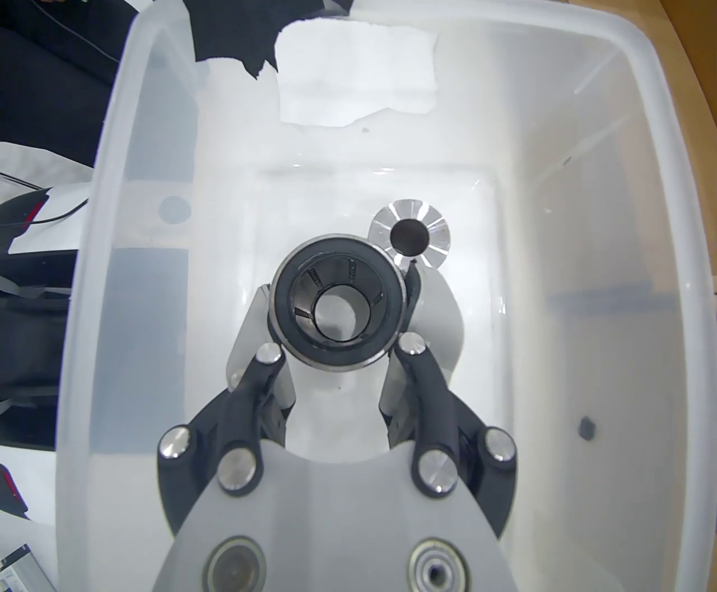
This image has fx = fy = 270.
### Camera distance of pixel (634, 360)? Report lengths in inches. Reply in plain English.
Seen from the camera, pixel (634, 360) lies at a depth of 3.5 in.

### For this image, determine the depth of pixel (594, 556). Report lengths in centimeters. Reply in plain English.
From the lens, pixel (594, 556) is about 9.5 cm away.

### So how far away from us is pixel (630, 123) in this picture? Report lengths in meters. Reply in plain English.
The depth of pixel (630, 123) is 0.091 m.

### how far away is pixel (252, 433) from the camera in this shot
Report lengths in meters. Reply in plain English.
The camera sees pixel (252, 433) at a depth of 0.064 m.

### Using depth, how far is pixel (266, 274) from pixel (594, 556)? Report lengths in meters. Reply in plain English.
The distance of pixel (266, 274) from pixel (594, 556) is about 0.212 m.

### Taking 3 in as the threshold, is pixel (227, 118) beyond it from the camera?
Yes.

